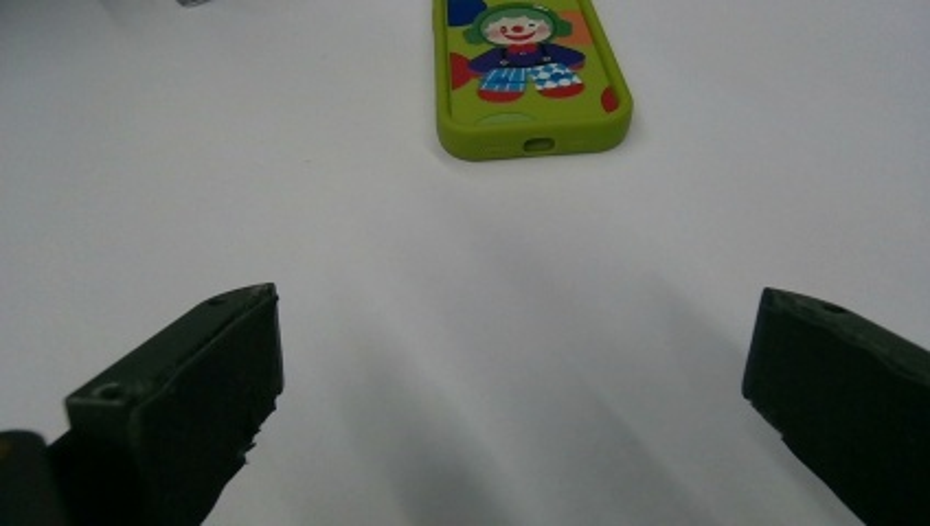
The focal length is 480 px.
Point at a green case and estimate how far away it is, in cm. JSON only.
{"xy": [534, 99], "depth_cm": 18.5}
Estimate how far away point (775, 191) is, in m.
0.16
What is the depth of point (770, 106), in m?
0.19
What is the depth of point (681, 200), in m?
0.17
